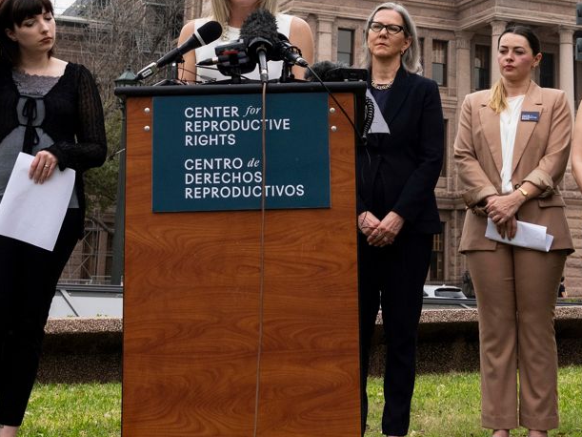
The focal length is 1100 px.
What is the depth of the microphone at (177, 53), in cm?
430.1
